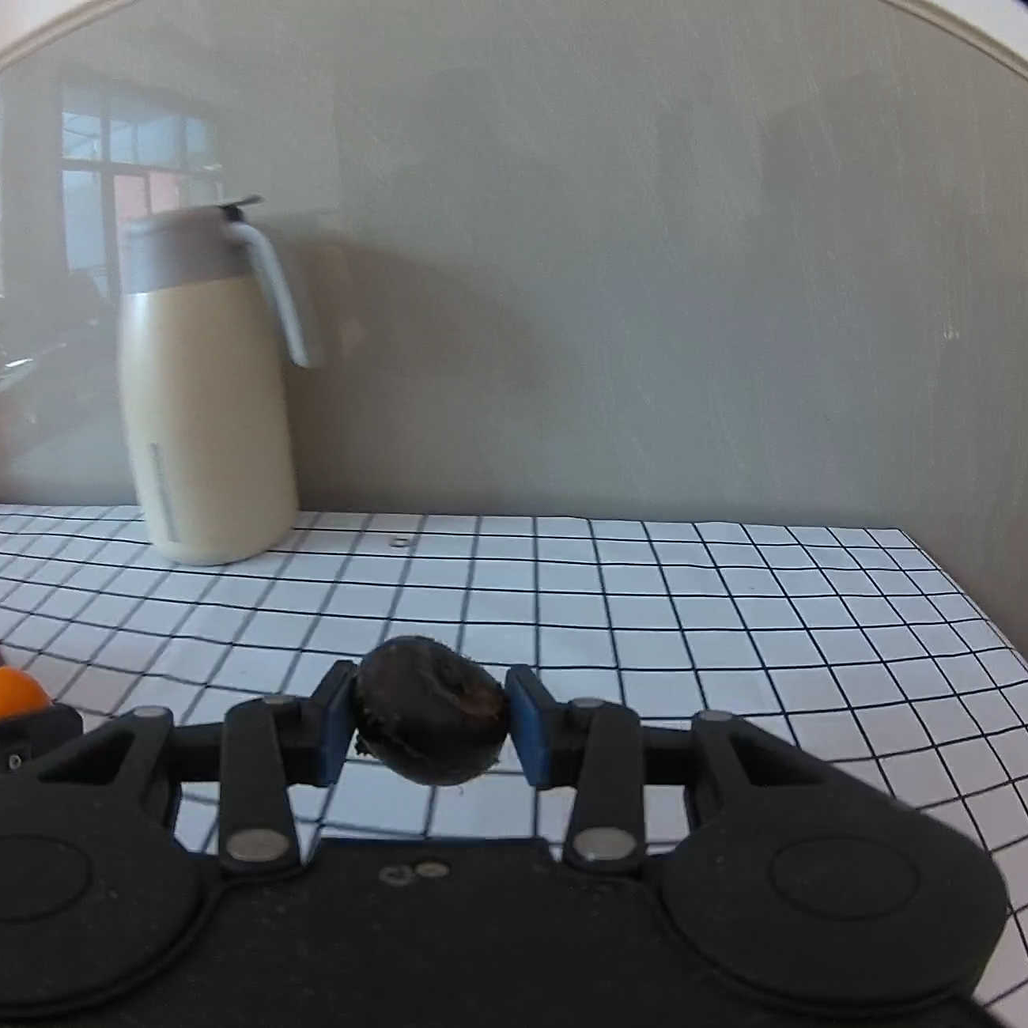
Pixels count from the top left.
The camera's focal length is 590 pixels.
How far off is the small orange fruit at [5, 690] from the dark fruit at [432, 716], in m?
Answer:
Taking depth into account, the dark fruit at [432, 716] and the small orange fruit at [5, 690] are 0.150 metres apart.
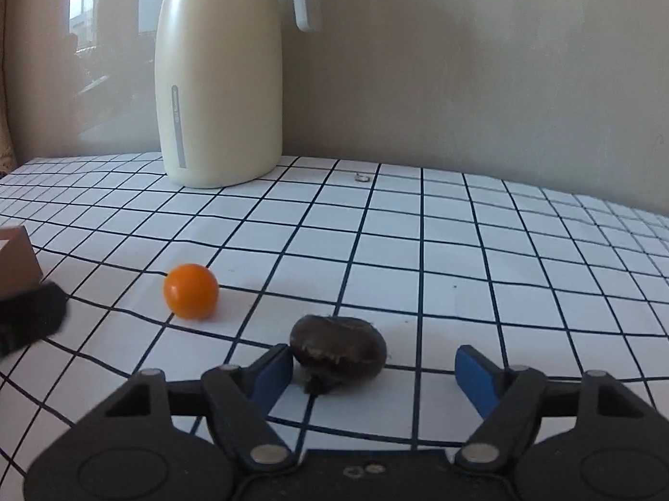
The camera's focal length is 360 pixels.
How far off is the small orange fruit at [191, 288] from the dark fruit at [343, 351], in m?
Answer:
Taking depth into account, the dark fruit at [343, 351] and the small orange fruit at [191, 288] are 0.090 metres apart.
